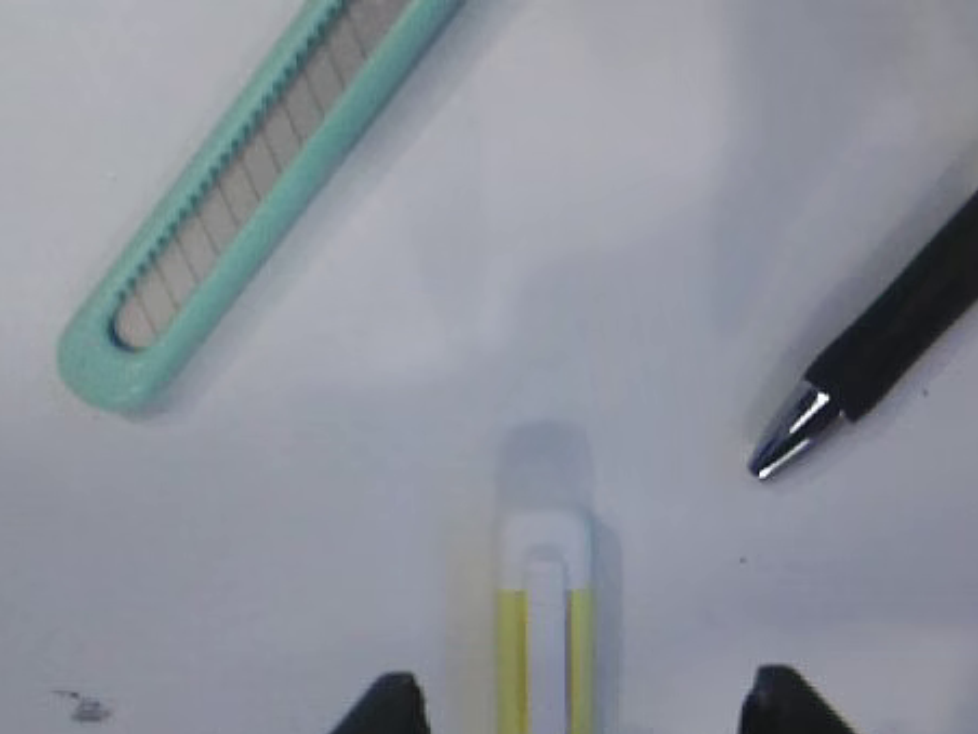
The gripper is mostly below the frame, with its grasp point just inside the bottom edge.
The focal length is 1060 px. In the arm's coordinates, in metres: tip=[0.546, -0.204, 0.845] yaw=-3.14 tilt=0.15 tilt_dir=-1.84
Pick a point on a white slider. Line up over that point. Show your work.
White slider: pixel (548, 672)
Going straight down, the gripper lands at: (562, 574)
Error right in the picture ≈ -0.002 m
Error up in the picture ≈ -0.016 m
Picture right, in the arm's axes = (cos(yaw), sin(yaw)) = (cos(-3.14), sin(-3.14)) = (-1.000, -0.002)
Picture up, in the arm's axes = (-sin(yaw), cos(yaw)) = (0.002, -1.000)
Move = error right × picture right + error up × picture up = -0.002 × (-1.000, -0.002) + (-0.016) × (0.002, -1.000) = (0.002, 0.016) m
Goal = tip + move = (0.546, -0.204) + (0.002, 0.016) = (0.548, -0.188) m
Length of the move = √(0.002² + 0.016²) = 0.016 m
Lined up before moving (within 0.02 m)? 0.016 < 0.02, so yes
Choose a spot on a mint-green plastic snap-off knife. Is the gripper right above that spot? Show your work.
Mint-green plastic snap-off knife: pixel (249, 185)
Going straight down, the gripper lands at: (562, 574)
Error right in the picture ≈ -0.044 m
Error up in the picture ≈ 0.055 m
Picture right, in the arm's axes = (cos(yaw), sin(yaw)) = (cos(-3.14), sin(-3.14)) = (-1.000, -0.002)
Picture up, in the arm's axes = (-sin(yaw), cos(yaw)) = (0.002, -1.000)
Move = error right × picture right + error up × picture up = -0.044 × (-1.000, -0.002) + 0.055 × (0.002, -1.000) = (0.044, -0.055) m
Goal = tip + move = (0.546, -0.204) + (0.044, -0.055) = (0.590, -0.259) m
Length of the move = √(0.044² + (-0.055)²) = 0.070 m
Lined up (within 0.02 m)? 0.070 ≥ 0.02, so no
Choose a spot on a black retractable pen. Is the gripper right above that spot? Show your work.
Black retractable pen: pixel (922, 315)
Going straight down, the gripper lands at: (562, 574)
Error right in the picture ≈ 0.054 m
Error up in the picture ≈ 0.037 m
Picture right, in the arm's axes = (cos(yaw), sin(yaw)) = (cos(-3.14), sin(-3.14)) = (-1.000, -0.002)
Picture up, in the arm's axes = (-sin(yaw), cos(yaw)) = (0.002, -1.000)
Move = error right × picture right + error up × picture up = 0.054 × (-1.000, -0.002) + 0.037 × (0.002, -1.000) = (-0.054, -0.037) m
Goal = tip + move = (0.546, -0.204) + (-0.054, -0.037) = (0.492, -0.241) m
Length of the move = √((-0.054)² + (-0.037)²) = 0.065 m
Lined up (within 0.02 m)? 0.065 ≥ 0.02, so no
